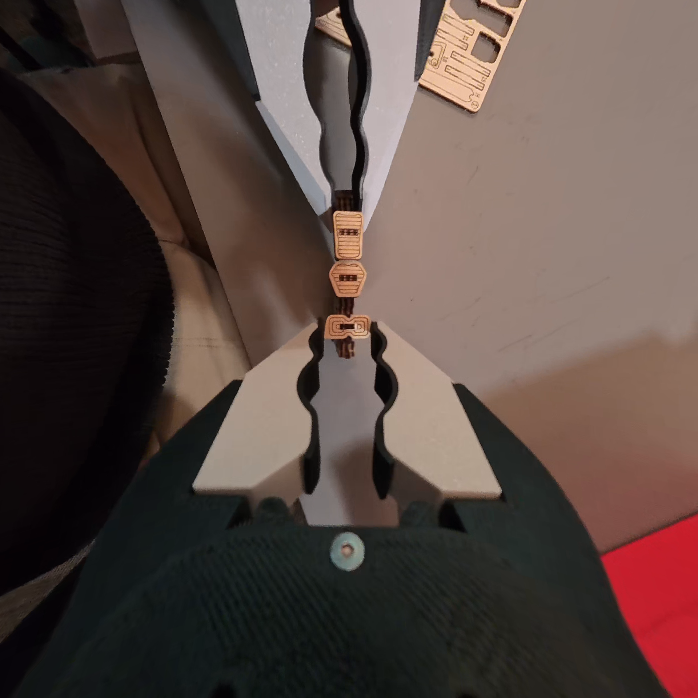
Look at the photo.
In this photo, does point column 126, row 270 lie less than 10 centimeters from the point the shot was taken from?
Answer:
no
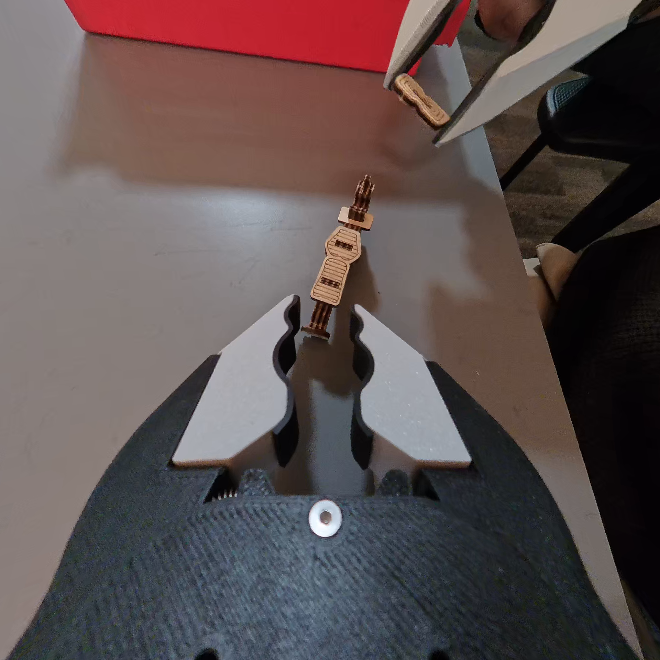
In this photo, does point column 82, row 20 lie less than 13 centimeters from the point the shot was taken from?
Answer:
no
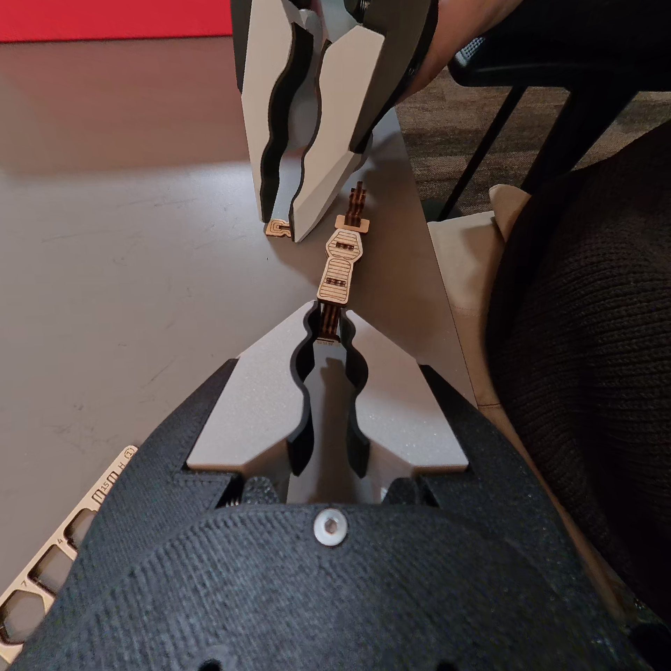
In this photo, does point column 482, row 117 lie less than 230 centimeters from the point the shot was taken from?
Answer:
yes
